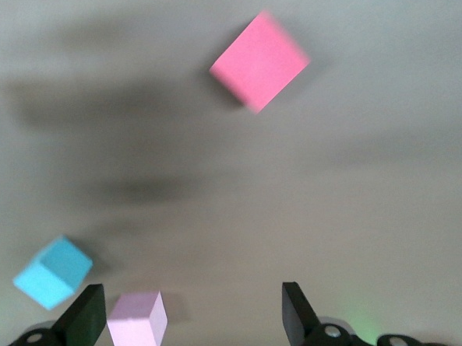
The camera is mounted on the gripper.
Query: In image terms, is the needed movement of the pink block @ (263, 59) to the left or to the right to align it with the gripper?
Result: Left.
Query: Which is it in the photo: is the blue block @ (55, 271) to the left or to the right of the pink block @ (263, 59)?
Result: Left.
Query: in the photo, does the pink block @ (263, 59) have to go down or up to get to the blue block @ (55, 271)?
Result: Down.
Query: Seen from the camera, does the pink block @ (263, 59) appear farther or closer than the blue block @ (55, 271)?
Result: Closer.
